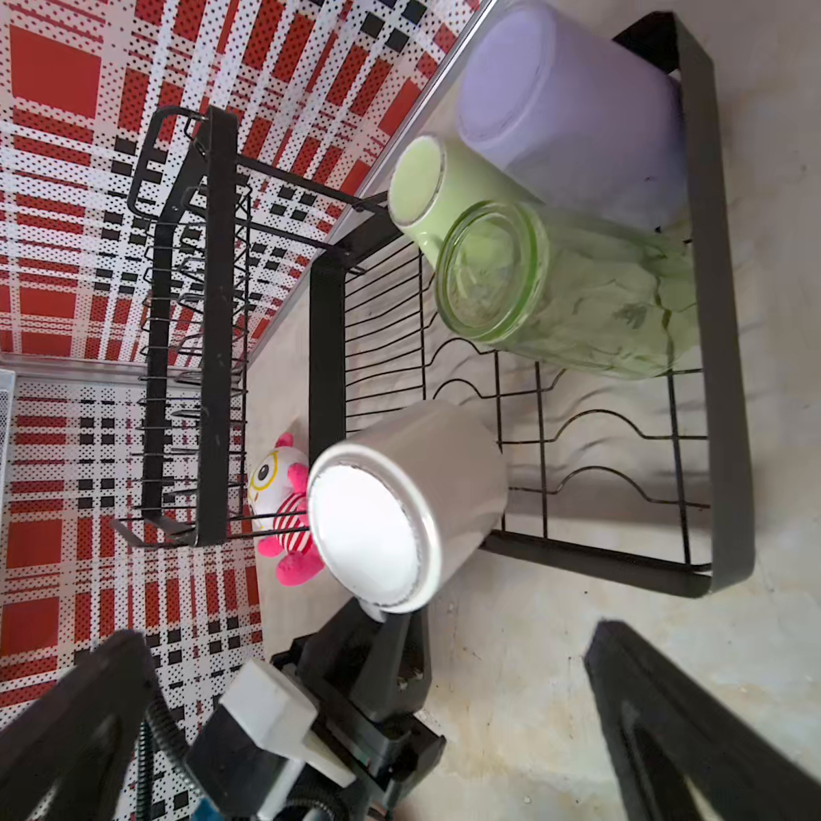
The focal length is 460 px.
> Using the usual image convention with the origin at the top-left corner, which has a greater row index: the white mug at pixel [408, 486] or the pale green mug at pixel [445, 178]?
A: the pale green mug
B: the white mug
B
> If this photo were cropped to just its right half, would most of the lilac tumbler survive the crop?
A: yes
B: no
A
> If you cut the photo in half but wanted to keep the lilac tumbler, which half would you keep, left or right?
A: left
B: right
B
